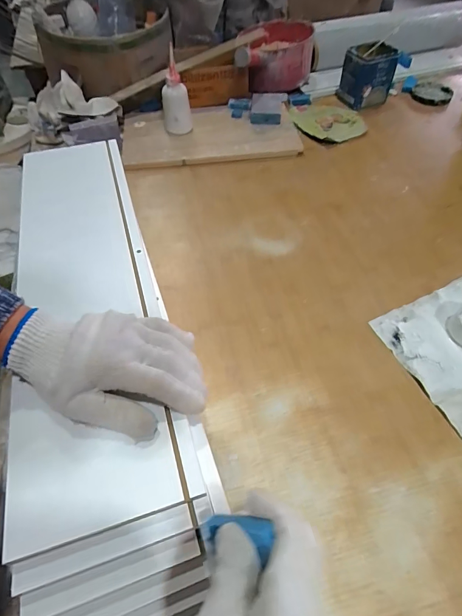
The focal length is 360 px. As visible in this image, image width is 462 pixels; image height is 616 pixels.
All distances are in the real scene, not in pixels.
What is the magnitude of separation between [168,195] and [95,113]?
11.00 inches

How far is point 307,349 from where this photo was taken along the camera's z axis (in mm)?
509

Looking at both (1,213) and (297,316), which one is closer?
(297,316)

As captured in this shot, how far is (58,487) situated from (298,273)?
1.464 ft

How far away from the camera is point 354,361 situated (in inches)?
19.43

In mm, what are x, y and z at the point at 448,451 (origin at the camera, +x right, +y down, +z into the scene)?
(252, 165, 418)

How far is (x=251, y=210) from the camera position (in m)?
0.685

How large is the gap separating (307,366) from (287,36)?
33.77 inches

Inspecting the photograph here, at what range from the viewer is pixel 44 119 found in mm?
832

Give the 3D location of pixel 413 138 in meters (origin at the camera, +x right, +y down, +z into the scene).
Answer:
(0.436, -0.405, 0.864)

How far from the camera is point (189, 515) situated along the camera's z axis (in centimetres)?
27.4

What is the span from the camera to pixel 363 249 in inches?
24.78

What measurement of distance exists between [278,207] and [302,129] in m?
0.277

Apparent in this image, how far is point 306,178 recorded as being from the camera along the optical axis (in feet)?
2.419

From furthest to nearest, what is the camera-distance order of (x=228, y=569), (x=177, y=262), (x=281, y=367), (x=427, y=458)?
1. (x=177, y=262)
2. (x=281, y=367)
3. (x=427, y=458)
4. (x=228, y=569)

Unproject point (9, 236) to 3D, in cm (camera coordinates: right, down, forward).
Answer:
(-60.9, -19.8, 99.4)

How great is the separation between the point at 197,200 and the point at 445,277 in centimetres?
45.8

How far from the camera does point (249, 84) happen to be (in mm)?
909

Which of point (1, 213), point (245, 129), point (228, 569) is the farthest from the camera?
point (1, 213)

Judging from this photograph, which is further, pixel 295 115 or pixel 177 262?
pixel 295 115

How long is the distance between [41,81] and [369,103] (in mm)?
1134

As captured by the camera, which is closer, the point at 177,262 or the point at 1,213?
the point at 177,262

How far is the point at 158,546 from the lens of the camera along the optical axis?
0.272 meters
